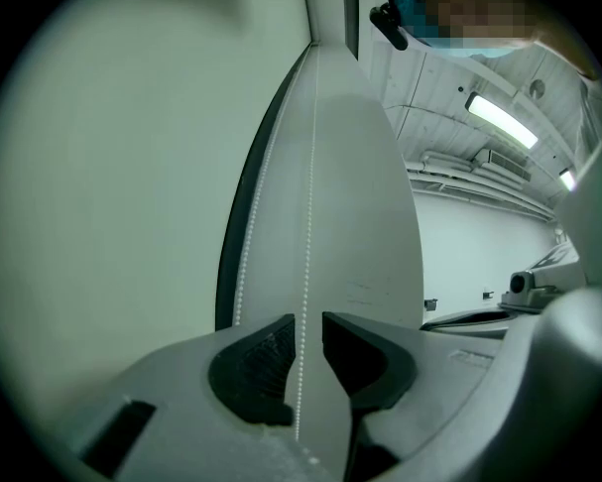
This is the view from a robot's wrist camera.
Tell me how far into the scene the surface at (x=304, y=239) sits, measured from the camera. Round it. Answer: 0.18 meters
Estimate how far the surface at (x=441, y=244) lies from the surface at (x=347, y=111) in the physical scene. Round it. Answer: 2.05 meters
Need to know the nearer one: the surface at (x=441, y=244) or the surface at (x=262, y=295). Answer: the surface at (x=262, y=295)
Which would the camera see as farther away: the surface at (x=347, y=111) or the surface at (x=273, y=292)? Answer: the surface at (x=347, y=111)
